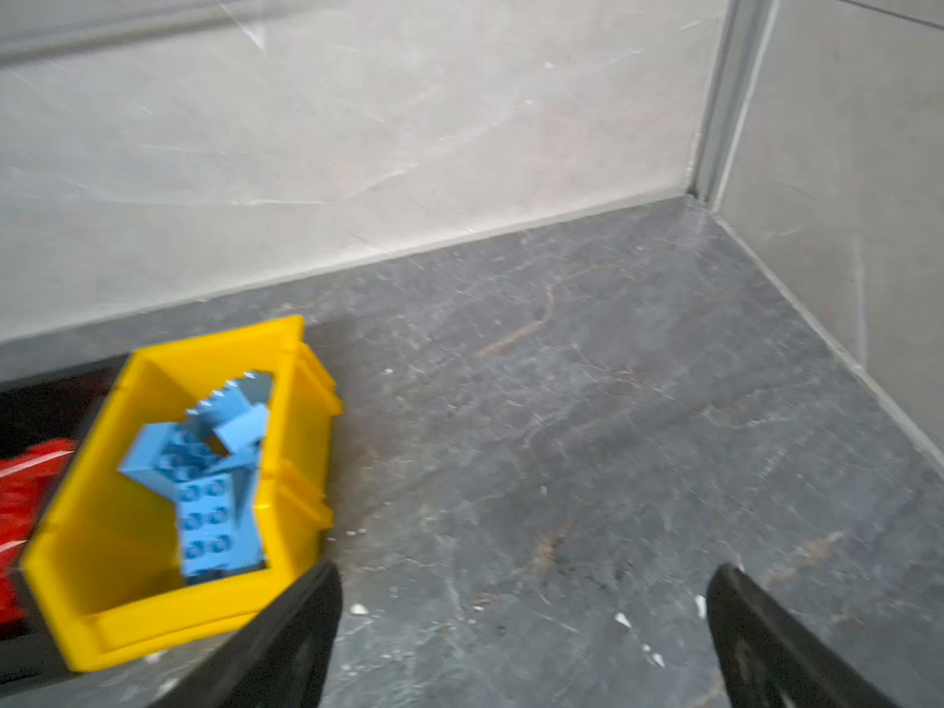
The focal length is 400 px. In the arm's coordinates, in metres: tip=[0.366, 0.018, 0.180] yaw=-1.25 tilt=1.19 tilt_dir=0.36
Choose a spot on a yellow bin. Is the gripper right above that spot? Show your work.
Yellow bin: pixel (120, 608)
Spot straight below the gripper: (550, 664)
Offset right in the picture ≈ -0.228 m
Offset up in the picture ≈ 0.021 m
Picture right, in the arm's axes = (cos(yaw), sin(yaw)) = (cos(-1.25), sin(-1.25)) = (0.315, -0.949)
Picture up, in the arm's axes = (-sin(yaw), cos(yaw)) = (0.949, 0.315)
Move = offset right × picture right + offset up × picture up = -0.228 × (0.315, -0.949) + 0.021 × (0.949, 0.315) = (-0.052, 0.223) m
Target = tip + move = (0.366, 0.018) + (-0.052, 0.223) = (0.314, 0.241) m
Length of the move = √((-0.052)² + 0.223²) = 0.229 m
Lined up (within 0.02 m)? 0.229 ≥ 0.02, so no
